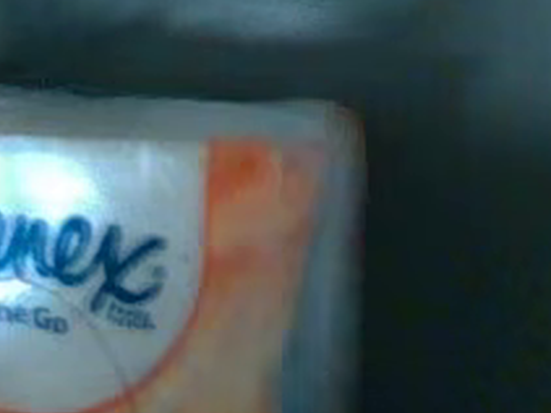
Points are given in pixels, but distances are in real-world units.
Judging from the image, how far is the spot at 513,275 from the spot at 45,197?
approximately 5.0 centimeters
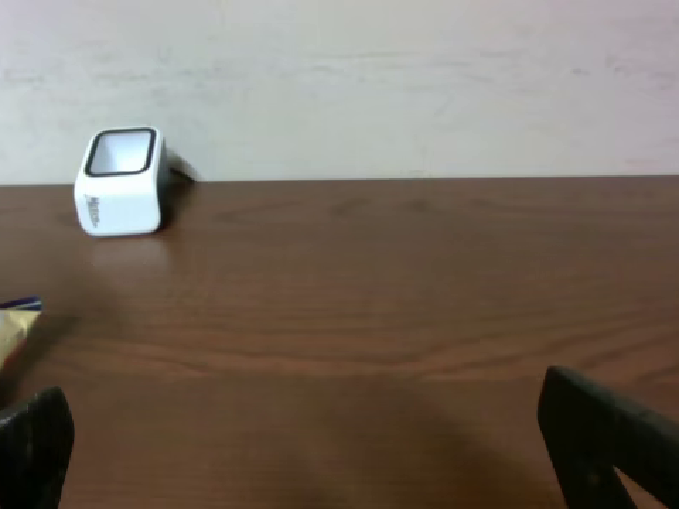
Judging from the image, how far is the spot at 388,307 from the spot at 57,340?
approximately 26.7 centimeters
